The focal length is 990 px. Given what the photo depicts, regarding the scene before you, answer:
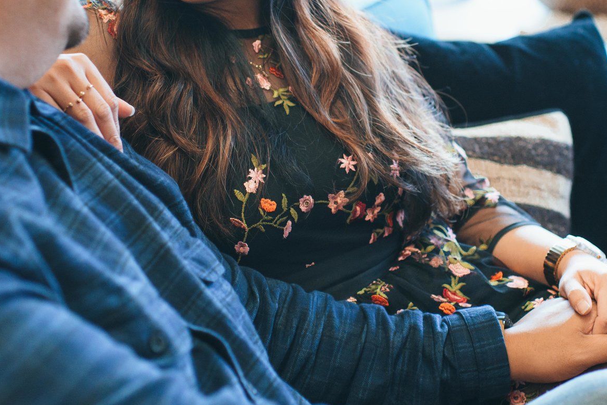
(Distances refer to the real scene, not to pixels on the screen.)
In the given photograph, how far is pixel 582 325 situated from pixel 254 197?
0.42 meters

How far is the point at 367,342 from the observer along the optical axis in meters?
1.11

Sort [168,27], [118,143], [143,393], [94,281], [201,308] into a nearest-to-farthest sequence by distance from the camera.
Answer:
[143,393], [94,281], [201,308], [118,143], [168,27]

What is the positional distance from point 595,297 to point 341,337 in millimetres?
317

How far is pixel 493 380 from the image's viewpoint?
1.12m

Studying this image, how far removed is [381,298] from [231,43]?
402 millimetres

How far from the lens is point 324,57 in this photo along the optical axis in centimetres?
135

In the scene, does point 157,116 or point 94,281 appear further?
point 157,116

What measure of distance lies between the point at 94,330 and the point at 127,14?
0.78 meters

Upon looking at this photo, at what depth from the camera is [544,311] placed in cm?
118

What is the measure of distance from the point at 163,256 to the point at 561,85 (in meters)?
1.03

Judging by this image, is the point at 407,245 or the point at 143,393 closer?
the point at 143,393

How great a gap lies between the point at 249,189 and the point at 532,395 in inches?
16.4

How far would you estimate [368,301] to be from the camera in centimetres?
127

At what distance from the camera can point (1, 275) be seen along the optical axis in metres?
0.63

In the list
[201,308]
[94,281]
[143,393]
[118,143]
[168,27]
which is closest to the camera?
[143,393]

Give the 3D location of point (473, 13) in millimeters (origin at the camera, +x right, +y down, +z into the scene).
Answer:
(641, -710, 3683)

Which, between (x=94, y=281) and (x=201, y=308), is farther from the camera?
(x=201, y=308)

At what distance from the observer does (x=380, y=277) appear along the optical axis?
1320mm

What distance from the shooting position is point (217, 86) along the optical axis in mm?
1298

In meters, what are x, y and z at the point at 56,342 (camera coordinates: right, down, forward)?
(-0.15, 0.09, 0.61)

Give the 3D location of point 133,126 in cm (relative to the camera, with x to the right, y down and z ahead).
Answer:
(-22, -10, 126)

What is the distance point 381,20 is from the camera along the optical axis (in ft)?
5.85
